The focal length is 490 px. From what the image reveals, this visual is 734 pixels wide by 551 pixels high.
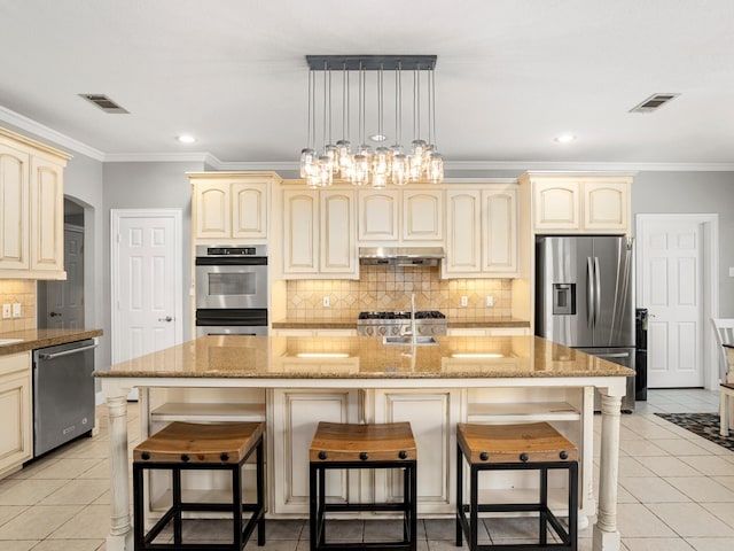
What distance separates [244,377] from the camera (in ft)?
6.95

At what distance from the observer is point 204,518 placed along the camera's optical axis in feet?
8.32

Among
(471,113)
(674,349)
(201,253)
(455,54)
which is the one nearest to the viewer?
(455,54)

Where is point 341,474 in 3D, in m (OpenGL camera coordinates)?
(-0.13, -1.01, -2.50)

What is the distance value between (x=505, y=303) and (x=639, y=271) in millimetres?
1655

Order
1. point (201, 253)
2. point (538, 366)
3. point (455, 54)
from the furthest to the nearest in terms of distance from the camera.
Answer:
point (201, 253), point (455, 54), point (538, 366)

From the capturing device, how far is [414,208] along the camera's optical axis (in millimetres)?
5125

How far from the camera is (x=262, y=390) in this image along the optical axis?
8.27 ft

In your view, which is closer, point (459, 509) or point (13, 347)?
point (459, 509)

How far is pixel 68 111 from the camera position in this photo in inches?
154

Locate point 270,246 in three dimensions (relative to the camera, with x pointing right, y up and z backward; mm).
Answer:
(-944, 285, -4820)

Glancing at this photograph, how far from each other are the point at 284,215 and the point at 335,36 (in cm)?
262

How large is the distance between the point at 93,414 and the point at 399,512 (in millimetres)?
2804

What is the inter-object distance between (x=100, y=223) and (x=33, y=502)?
3.08 m

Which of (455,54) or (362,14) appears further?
(455,54)

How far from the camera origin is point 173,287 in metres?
5.16

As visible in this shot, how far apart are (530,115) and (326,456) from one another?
3173 millimetres

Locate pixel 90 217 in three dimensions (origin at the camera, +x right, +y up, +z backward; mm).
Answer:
(-2867, 600, -5121)

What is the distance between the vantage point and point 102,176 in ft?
17.1

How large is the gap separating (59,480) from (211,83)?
2780mm

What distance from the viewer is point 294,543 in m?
2.41

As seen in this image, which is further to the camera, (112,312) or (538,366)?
(112,312)

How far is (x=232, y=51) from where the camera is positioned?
2875 millimetres
